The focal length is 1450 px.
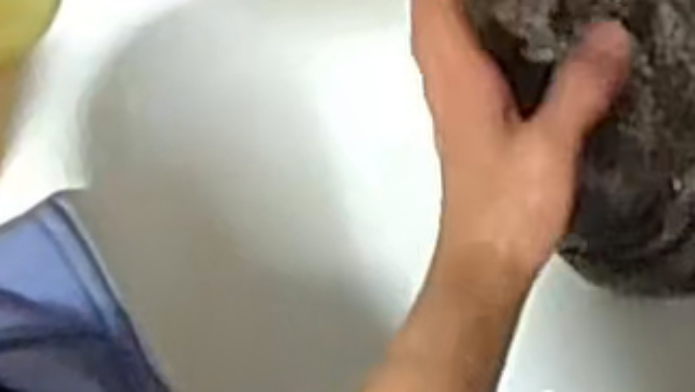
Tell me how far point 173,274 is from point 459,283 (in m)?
0.189

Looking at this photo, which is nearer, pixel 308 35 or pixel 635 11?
pixel 635 11

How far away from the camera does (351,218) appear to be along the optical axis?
735 millimetres

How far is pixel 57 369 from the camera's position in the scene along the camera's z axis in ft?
1.967

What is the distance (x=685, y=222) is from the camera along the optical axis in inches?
25.20

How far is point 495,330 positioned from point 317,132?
8.76 inches

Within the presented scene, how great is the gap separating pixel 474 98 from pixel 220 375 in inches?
7.85

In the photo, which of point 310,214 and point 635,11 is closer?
point 635,11

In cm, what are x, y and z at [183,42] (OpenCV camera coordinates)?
(-7.6, -7.2, 68.6)

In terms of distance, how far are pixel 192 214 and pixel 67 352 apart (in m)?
0.111

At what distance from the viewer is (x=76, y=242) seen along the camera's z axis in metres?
0.620

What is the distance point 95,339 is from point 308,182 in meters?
0.160

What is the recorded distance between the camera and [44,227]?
2.036ft

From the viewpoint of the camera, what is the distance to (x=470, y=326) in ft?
1.725

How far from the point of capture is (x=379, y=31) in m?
0.729

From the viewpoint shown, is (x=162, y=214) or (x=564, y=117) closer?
(x=564, y=117)

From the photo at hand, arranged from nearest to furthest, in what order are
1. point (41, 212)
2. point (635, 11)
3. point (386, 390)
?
point (386, 390), point (635, 11), point (41, 212)

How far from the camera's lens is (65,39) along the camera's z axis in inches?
24.62

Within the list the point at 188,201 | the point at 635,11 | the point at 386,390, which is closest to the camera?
the point at 386,390

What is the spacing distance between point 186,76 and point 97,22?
7.4 centimetres

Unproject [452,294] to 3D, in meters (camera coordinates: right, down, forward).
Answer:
(0.039, 0.036, 0.537)

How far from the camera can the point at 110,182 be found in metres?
0.665

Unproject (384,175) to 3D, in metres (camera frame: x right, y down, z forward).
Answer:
(0.019, -0.010, 0.741)
